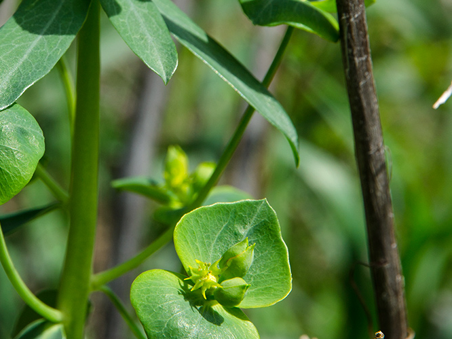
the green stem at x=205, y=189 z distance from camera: 0.151 m
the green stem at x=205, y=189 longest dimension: 0.046 m
